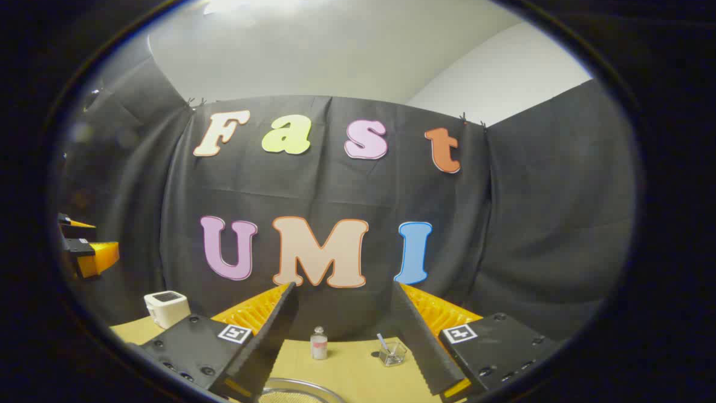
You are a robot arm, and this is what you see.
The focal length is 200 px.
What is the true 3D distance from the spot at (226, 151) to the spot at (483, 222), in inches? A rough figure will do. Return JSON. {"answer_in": 52}
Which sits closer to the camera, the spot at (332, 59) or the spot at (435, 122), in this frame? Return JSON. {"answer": "spot at (435, 122)"}
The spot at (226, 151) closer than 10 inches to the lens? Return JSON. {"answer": false}
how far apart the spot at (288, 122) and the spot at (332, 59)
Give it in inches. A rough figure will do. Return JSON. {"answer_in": 64}
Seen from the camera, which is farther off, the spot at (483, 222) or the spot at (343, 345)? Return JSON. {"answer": "spot at (483, 222)"}
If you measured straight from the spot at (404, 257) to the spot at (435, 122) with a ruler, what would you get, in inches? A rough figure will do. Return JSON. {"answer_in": 34}
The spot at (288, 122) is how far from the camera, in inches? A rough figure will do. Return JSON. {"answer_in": 32}
